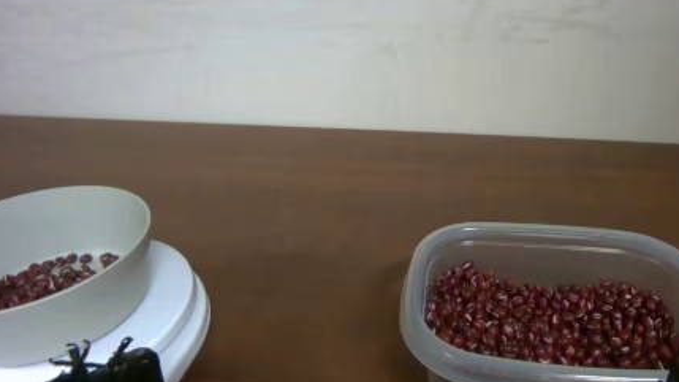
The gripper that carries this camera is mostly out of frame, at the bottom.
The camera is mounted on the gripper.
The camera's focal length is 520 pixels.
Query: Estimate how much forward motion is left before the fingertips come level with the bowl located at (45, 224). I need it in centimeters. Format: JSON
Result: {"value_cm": 21.3}
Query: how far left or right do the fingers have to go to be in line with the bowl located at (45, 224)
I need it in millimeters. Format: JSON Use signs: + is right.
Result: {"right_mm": -239}
